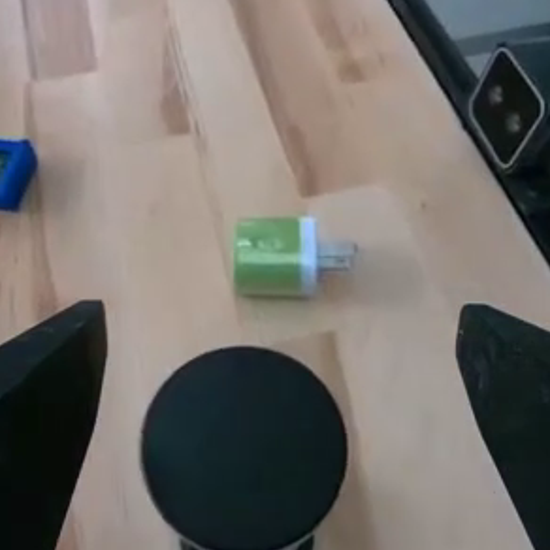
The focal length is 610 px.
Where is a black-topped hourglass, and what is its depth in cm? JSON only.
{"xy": [245, 445], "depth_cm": 13.4}
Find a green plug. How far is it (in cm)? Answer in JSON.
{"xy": [277, 255], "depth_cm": 24.6}
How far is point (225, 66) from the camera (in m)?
0.35
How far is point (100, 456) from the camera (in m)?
0.23
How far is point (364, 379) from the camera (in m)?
0.24
